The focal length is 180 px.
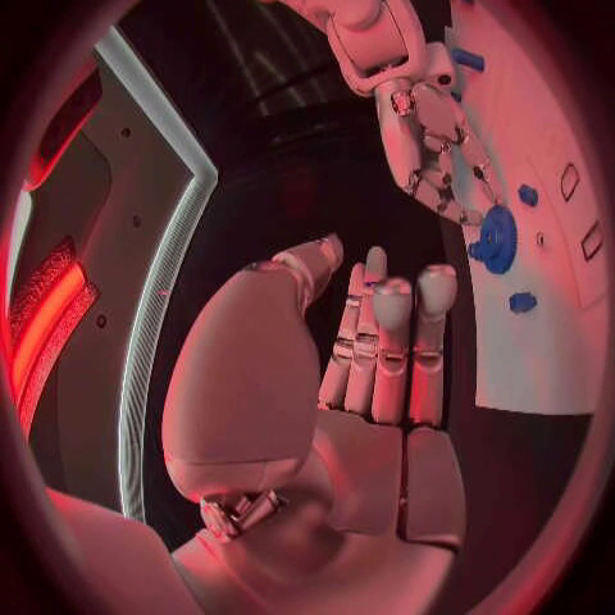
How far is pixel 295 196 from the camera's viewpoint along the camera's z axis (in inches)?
36.05

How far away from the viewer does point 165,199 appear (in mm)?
989

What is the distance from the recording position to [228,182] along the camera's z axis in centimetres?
130.3

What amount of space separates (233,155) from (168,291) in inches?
45.51

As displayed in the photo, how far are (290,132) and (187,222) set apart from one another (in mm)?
1038

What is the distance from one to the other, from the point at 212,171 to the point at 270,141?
63.6 cm

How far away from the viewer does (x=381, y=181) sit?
28.84 inches

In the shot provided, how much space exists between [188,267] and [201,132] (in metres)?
1.057

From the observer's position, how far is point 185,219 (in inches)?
45.07

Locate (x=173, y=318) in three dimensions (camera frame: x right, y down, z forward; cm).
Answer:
(-97.8, 6.2, 100.2)

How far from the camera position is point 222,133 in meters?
1.144

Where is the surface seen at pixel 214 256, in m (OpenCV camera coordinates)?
(-0.631, -0.267, 1.014)

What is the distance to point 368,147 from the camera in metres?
0.848

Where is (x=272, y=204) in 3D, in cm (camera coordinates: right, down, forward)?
(-23.4, -50.3, 96.6)

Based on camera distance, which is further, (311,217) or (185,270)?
(185,270)

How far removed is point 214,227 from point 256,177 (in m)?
0.442

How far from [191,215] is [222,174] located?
0.534 m

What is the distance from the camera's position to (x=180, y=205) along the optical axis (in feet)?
3.599

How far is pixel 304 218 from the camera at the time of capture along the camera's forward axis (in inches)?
33.12

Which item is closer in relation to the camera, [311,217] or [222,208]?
[311,217]
